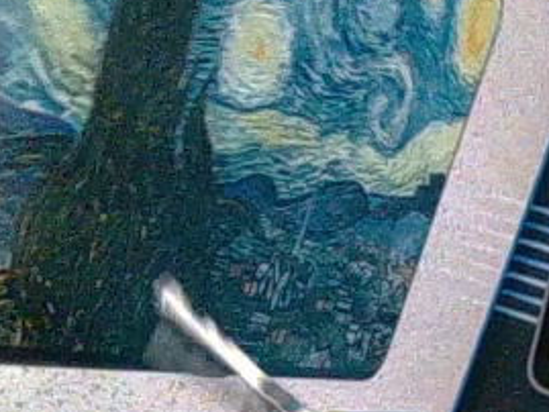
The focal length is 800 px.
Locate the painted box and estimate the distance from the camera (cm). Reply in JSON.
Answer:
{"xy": [247, 56], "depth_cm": 21.3}

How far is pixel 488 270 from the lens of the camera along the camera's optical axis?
711mm

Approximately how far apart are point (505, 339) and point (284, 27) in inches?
24.57

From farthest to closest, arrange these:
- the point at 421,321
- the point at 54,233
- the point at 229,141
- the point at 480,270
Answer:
the point at 480,270 → the point at 421,321 → the point at 229,141 → the point at 54,233

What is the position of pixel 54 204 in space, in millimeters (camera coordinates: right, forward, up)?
(-45, 173, 0)

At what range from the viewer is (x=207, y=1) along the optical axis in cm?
19.6

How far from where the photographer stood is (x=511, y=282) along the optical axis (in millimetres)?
787

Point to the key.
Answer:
(270, 384)

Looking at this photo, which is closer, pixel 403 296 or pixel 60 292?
pixel 60 292

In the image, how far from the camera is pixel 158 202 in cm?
19.9

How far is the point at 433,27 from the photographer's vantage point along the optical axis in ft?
0.97

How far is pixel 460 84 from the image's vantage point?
1.076 feet

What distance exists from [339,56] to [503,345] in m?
0.59

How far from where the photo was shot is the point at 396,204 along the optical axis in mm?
308

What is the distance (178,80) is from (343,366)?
0.15 meters

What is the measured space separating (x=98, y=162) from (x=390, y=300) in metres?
0.18

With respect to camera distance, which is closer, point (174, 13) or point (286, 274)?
point (174, 13)

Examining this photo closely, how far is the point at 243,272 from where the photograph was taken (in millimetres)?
236

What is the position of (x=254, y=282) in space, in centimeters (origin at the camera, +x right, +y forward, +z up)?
(-0.6, 24.2, -2.3)
